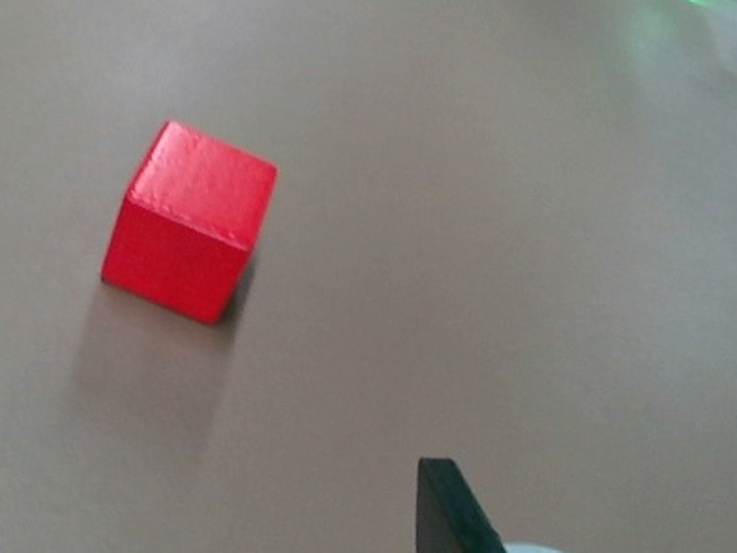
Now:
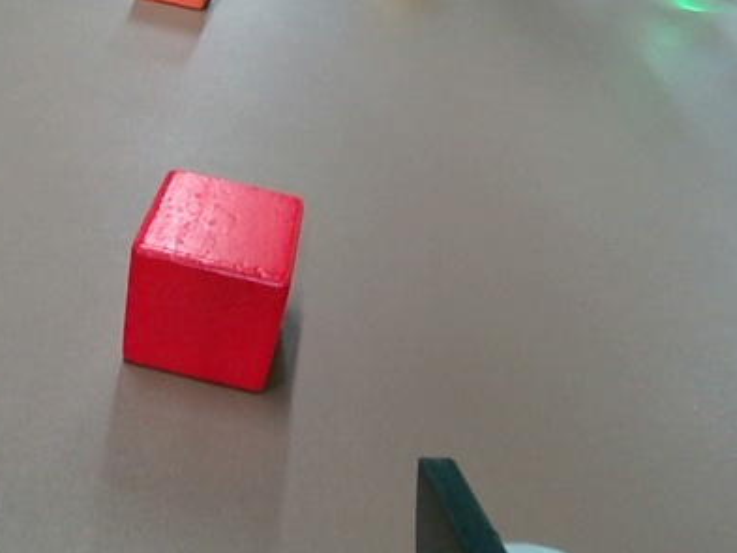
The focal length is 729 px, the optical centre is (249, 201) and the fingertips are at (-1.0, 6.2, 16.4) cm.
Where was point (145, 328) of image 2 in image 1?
[124, 260]
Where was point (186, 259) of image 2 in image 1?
[168, 213]
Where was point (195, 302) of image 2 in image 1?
[171, 248]
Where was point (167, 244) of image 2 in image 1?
[154, 195]
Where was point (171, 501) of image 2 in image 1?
[126, 406]
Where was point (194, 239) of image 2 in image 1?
[178, 194]
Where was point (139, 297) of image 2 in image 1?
[123, 234]
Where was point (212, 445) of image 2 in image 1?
[166, 364]
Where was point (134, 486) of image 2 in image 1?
[97, 390]
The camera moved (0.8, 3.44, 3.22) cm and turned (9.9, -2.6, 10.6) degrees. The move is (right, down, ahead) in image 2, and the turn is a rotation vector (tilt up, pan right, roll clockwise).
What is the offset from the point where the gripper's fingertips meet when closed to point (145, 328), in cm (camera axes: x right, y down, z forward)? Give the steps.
Match in image 1: (124, 260)
Lens distortion: small
Corrected for the turn = (124, 260) rotated by (-9.9, 2.6, -10.6) degrees = (179, 408)
Parallax in y = 408 - 328 = 80 px
Pixels from centre = 408 - 201 = 207 px
Depth = (focal length × move down - pixels from centre × move ahead) / parallax = (729 × 3.44 - 207 × 3.22) / 80 = (2507.76 - 666.54) / 80 = 1841.22 / 80 = 23.0 cm
Right of the camera = (x - centre x) × depth / focal length = (145 - 249) × 23.0 / 729 = -3.3 cm
Down from the camera = (y - centre y) × depth / focal length = (328 - 201) × 23.0 / 729 = 4.0 cm
From the fingertips = (right, down, depth) - fingertips = (-3.3, 4.0, 23.0) - (-1.0, 6.2, 16.4) = (-2.3, -2.2, 6.6) cm
Would the fingertips close on that exact spot? no
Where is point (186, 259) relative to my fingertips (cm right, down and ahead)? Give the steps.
Match in image 1: (168, 213)
Lens distortion: small
Corrected for the turn = (168, 213) rotated by (-9.9, 2.6, -10.6) degrees = (215, 352)
Parallax in y = 352 - 259 = 93 px
Pixels from centre = 352 - 201 = 151 px
Depth = (focal length × move down - pixels from centre × move ahead) / parallax = (729 × 3.44 - 151 × 3.22) / 93 = (2507.76 - 486.22) / 93 = 2021.54 / 93 = 21.7 cm
Right of the camera = (x - centre x) × depth / focal length = (186 - 249) × 21.7 / 729 = -1.9 cm
Down from the camera = (y - centre y) × depth / focal length = (259 - 201) × 21.7 / 729 = 1.7 cm
From the fingertips = (right, down, depth) - fingertips = (-1.9, 1.7, 21.7) - (-1.0, 6.2, 16.4) = (-0.9, -4.5, 5.3) cm
Would the fingertips close on that exact spot? no
